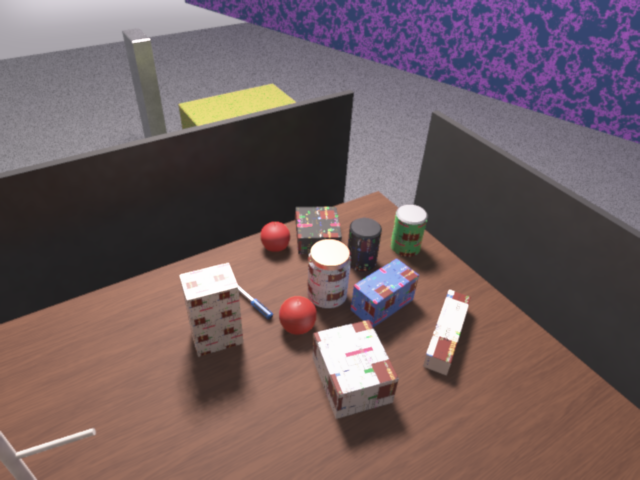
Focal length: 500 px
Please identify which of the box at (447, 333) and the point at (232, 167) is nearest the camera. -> The box at (447, 333)
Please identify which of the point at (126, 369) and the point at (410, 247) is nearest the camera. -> The point at (126, 369)
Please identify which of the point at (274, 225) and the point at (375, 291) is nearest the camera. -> The point at (375, 291)
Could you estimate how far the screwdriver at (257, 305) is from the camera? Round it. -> About 42 inches
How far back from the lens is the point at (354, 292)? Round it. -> About 41 inches
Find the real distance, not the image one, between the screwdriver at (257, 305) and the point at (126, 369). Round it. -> About 11 inches
